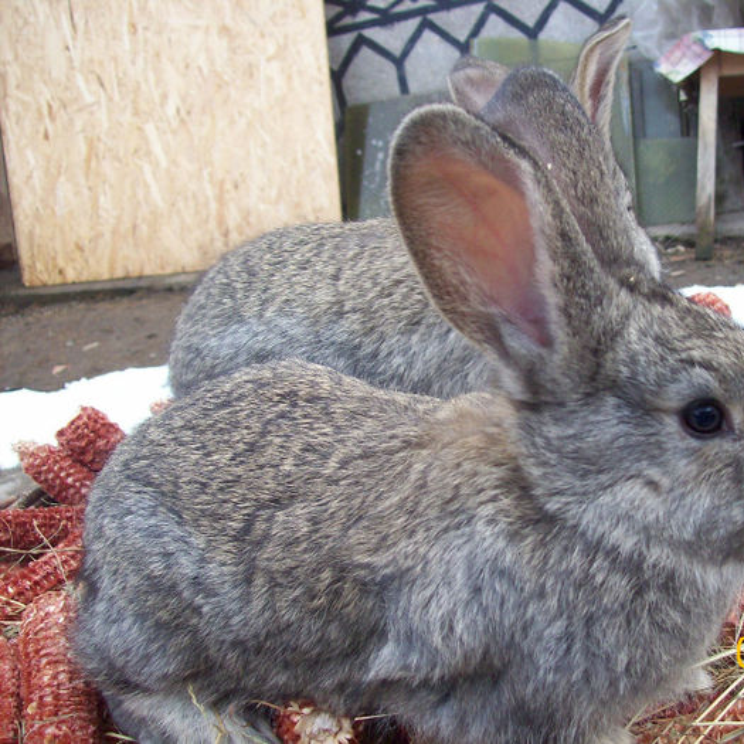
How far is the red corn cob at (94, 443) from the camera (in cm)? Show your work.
Endpoints: (57, 431), (101, 469)
True size ≈ 4.3 cm
Apparent size = √((101 - 57)² + (469 - 431)²) = 58 px
Focal length ≈ 960 px
Depth = focal length × true size / apparent size = 960 × 4.3 / 58 = 71.2 cm
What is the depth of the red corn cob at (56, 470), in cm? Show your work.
Endpoints: (19, 446), (87, 496)
True size ≈ 6.3 cm
Apparent size = √((87 - 19)² + (496 - 446)²) = 84 px
Depth = focal length × true size / apparent size = 960 × 6.3 / 84 = 72.0 cm
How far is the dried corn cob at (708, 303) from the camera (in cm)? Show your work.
Endpoints: (689, 296), (731, 315)
True size ≈ 3.7 cm
Apparent size = √((731 - 689)² + (315 - 296)²) = 46 px
Depth = focal length × true size / apparent size = 960 × 3.7 / 46 = 77.2 cm
